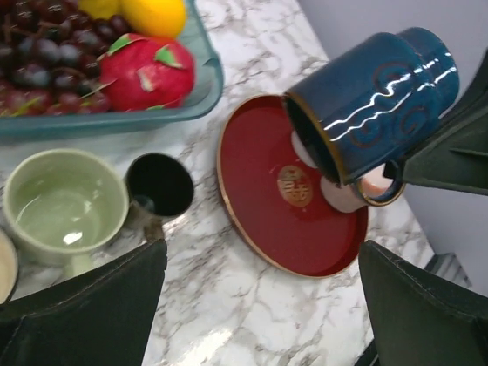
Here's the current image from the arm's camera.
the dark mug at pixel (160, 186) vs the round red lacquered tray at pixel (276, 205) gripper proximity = The dark mug.
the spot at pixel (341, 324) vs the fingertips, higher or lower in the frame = Lower.
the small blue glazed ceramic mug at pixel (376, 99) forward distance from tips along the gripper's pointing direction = 0.062 m.
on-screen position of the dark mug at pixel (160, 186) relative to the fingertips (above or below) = Above.
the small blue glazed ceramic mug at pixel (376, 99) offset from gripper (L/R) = Right: 0.055 m.
